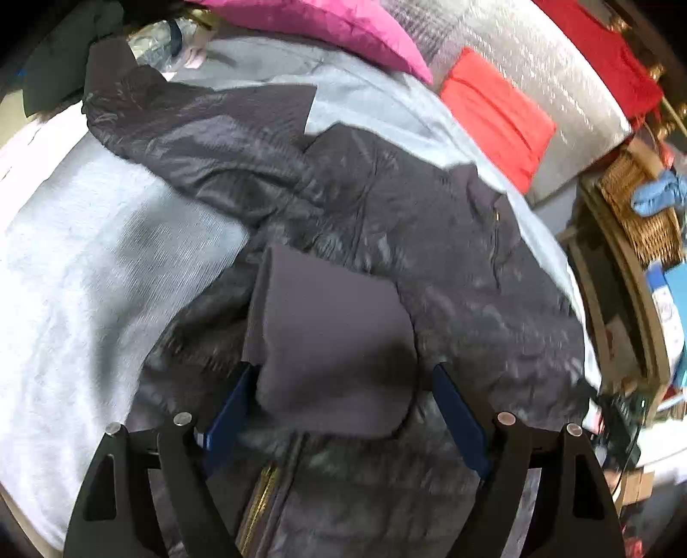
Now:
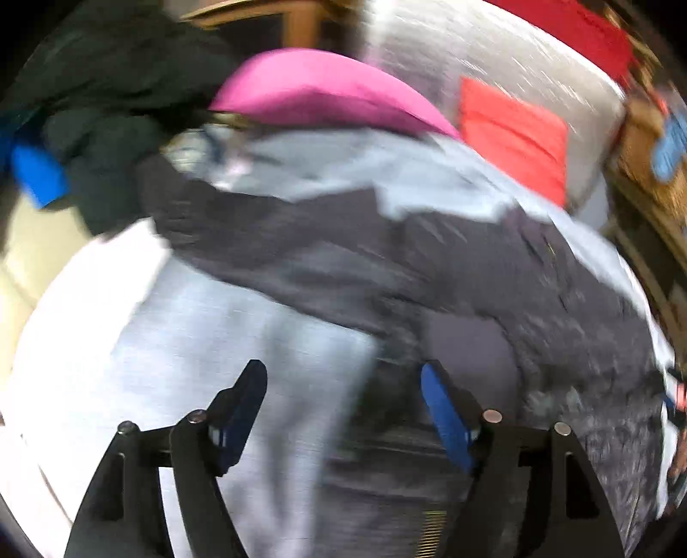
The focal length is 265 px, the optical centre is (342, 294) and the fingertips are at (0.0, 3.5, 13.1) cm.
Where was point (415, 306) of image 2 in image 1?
[301, 202]
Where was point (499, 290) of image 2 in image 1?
[426, 230]
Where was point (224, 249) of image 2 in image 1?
[135, 125]
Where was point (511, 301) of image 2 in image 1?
[436, 244]
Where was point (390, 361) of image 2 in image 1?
[249, 257]
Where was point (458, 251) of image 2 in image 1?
[388, 177]
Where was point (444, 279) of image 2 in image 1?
[362, 195]
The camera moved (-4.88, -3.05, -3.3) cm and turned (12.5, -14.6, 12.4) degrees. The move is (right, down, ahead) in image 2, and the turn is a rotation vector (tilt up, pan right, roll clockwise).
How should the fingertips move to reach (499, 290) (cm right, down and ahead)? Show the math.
Same point in image 1: (426, 230)
Lens distortion: too large to triangulate
Depth ≈ 24.4 cm
Right of the camera ≈ 16.6 cm
Down from the camera ≈ -0.4 cm
Offset = (right, down, depth) - fingertips = (16.6, -0.4, 24.4) - (0.0, 3.5, 13.1) = (16.6, -3.9, 11.3) cm
Is that point where the fingertips would close? no
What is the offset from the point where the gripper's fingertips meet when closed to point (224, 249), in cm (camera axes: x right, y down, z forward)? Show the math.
Same point in image 1: (135, 125)
Lens distortion: too large to triangulate
Depth ≈ 25.7 cm
Right of the camera ≈ -12.5 cm
Down from the camera ≈ -4.8 cm
Offset = (right, down, depth) - fingertips = (-12.5, -4.8, 25.7) - (0.0, 3.5, 13.1) = (-12.5, -8.3, 12.6) cm
Is that point where the fingertips would close? no
